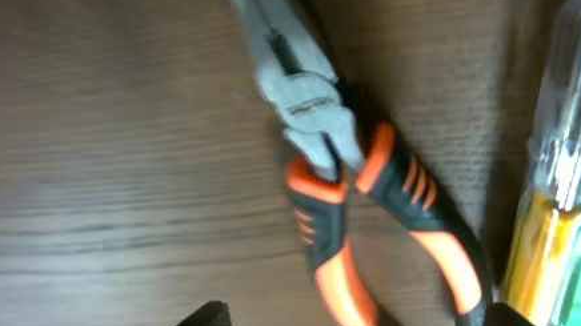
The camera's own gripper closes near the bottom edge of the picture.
In image space from the wrist cam, does the gripper go up or down toward the pliers?
Answer:
Up.
Camera-to-pliers range?
Answer:
4.1 inches.
Left or right of the gripper: the pliers?
Answer:
Left.
